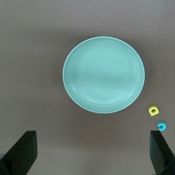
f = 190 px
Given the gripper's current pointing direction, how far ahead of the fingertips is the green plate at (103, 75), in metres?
0.323 metres
